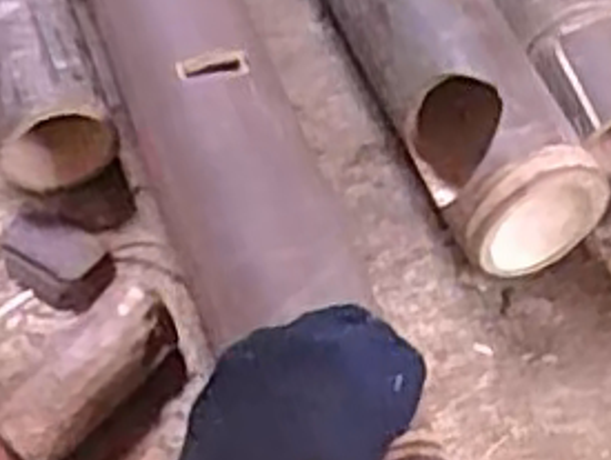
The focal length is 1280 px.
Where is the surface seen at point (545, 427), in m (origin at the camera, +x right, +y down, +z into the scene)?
(0.130, 0.107, 0.687)

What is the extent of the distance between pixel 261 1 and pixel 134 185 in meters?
0.155

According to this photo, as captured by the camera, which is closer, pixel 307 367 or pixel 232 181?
pixel 307 367

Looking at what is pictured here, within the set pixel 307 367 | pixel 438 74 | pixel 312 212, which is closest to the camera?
pixel 307 367

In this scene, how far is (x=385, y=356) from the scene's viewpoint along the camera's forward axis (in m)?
0.564

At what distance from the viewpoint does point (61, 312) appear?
73.5 cm

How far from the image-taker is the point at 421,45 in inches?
28.80

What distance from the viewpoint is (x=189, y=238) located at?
2.215ft

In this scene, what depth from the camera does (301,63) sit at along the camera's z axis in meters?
0.852

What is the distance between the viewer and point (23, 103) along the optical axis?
770mm

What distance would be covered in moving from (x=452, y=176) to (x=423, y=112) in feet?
0.138

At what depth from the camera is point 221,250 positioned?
26.22 inches

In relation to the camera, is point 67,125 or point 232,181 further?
point 67,125

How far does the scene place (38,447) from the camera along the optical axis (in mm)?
673

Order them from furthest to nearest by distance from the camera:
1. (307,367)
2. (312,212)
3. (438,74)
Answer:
1. (438,74)
2. (312,212)
3. (307,367)

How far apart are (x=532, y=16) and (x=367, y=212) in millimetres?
153

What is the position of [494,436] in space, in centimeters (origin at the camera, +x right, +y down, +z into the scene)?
(10.2, 11.2, 68.7)

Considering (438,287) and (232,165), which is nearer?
(232,165)

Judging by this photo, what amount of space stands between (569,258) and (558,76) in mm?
115

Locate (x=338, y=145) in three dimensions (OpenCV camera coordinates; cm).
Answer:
(2.1, -5.2, 81.1)

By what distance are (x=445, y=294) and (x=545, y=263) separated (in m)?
0.060

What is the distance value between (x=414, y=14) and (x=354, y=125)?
0.344 ft

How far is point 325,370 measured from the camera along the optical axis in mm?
554
